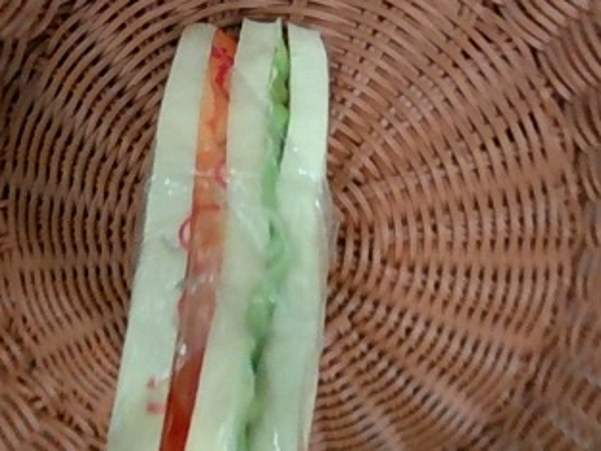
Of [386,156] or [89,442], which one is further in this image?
[89,442]

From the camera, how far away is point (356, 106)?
0.856 ft

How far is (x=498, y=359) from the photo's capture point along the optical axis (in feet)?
0.921

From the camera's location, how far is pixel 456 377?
284mm

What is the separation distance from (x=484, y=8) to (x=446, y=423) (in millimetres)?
152

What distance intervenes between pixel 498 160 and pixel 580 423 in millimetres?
95

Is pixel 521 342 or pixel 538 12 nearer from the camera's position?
pixel 538 12

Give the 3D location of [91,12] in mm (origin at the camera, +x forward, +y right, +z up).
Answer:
(261, -75, 77)

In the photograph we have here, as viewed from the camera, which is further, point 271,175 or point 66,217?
point 66,217

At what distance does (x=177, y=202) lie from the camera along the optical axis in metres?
0.203

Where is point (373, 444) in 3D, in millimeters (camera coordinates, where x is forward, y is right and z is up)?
(290, 28, -84)

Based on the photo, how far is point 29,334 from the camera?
0.287 meters

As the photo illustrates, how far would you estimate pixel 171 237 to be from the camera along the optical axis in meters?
0.199

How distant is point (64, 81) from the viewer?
0.878 feet

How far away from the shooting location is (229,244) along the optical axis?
0.195m

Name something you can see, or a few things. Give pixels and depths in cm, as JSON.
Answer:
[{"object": "basket", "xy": [557, 123], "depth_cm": 26.1}, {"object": "sandwich", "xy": [221, 277], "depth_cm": 19.1}]

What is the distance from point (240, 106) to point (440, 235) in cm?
9.2

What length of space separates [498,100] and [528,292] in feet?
0.230
